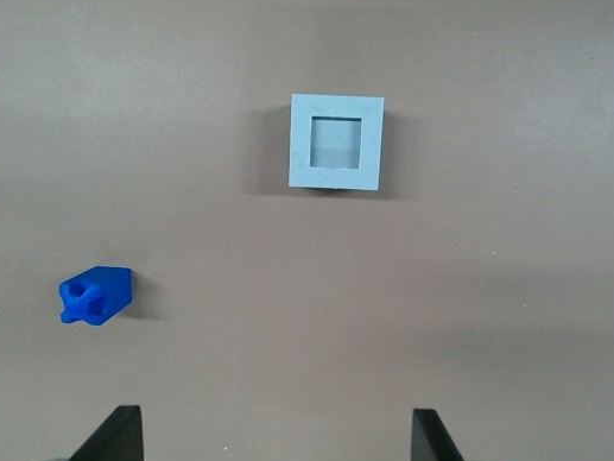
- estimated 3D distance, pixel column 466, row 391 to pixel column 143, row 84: 54.1 centimetres
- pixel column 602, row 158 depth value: 52.3 centimetres
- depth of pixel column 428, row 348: 56.5 centimetres
